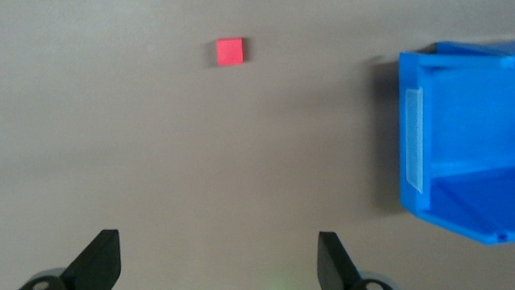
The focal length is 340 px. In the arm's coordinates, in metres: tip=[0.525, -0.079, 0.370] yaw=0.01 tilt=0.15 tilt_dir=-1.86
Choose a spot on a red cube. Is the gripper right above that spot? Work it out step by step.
Red cube: at (230, 48)
Spot straight below the gripper: (242, 110)
Offset right in the picture ≈ -0.016 m
Offset up in the picture ≈ 0.096 m
Picture right, in the arm's axes = (cos(yaw), sin(yaw)) = (cos(0.01), sin(0.01)) = (1.000, 0.010)
Picture up, in the arm's axes = (-sin(yaw), cos(yaw)) = (-0.010, 1.000)
Move = offset right × picture right + offset up × picture up = -0.016 × (1.000, 0.010) + 0.096 × (-0.010, 1.000) = (-0.017, 0.096) m
New position = tip + move = (0.525, -0.079) + (-0.017, 0.096) = (0.508, 0.017) m
Length of the move = √((-0.017)² + 0.096²) = 0.097 m
Lined up (within 0.02 m)? 0.097 ≥ 0.02, so no
